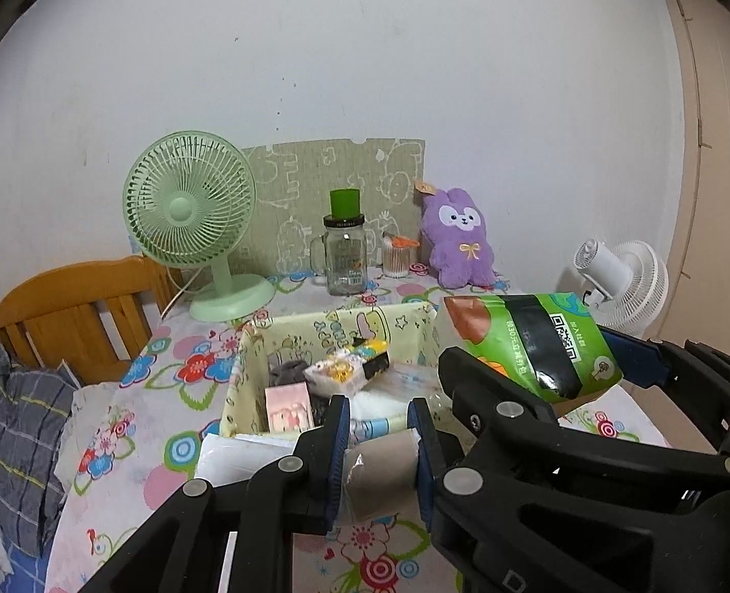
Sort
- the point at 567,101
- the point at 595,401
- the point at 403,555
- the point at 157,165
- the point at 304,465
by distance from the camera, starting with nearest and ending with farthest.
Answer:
the point at 304,465, the point at 403,555, the point at 595,401, the point at 157,165, the point at 567,101

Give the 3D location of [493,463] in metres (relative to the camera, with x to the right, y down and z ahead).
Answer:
(0.030, 0.039, 0.062)

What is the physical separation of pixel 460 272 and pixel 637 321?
0.493 metres

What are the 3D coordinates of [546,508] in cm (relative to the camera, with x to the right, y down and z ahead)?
(3.3, 3.8, 4.0)

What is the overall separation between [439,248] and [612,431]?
44.4 cm

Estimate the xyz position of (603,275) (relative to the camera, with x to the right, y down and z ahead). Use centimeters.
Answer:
(58.8, -6.8, 61.6)

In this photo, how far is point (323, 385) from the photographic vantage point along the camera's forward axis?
26.2 cm

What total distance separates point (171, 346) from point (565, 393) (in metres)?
0.529

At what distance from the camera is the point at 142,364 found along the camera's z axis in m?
0.399

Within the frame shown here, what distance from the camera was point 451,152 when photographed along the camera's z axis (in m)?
0.626

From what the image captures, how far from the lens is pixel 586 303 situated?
0.669 m

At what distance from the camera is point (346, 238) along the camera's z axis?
53.4 centimetres

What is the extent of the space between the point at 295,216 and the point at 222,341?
31.1 centimetres

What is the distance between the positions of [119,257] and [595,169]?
50.32 inches

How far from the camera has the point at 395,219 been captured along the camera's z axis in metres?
0.679

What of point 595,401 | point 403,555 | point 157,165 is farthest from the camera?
point 157,165

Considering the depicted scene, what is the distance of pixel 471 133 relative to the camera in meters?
0.610

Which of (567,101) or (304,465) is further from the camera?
(567,101)

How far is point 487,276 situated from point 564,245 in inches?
15.24

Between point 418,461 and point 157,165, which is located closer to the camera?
point 418,461

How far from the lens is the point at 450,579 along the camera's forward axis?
15.4cm

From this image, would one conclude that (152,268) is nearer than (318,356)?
No

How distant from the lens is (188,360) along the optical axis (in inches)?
16.18
